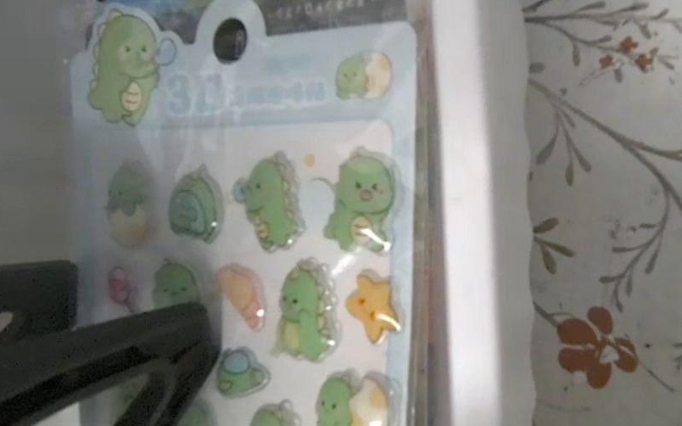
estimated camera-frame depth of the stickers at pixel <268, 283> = 120 mm
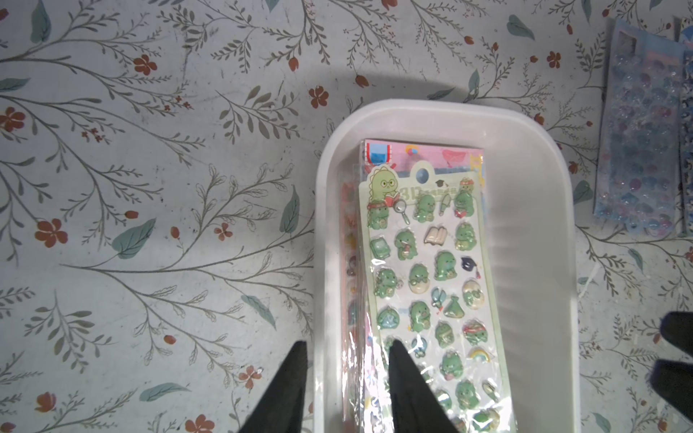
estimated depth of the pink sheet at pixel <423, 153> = 171 mm
